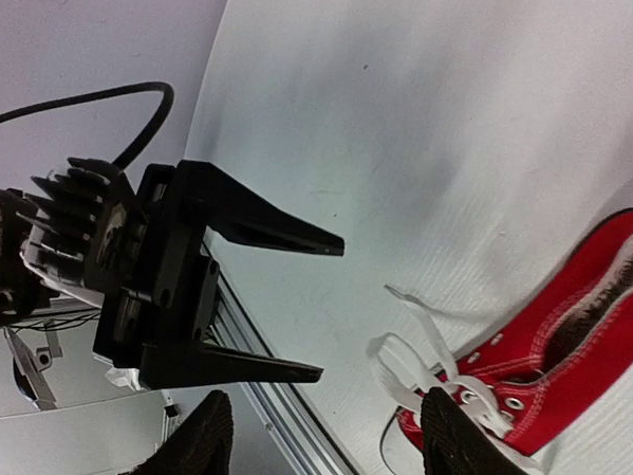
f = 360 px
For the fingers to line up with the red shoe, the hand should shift 4 inches right.
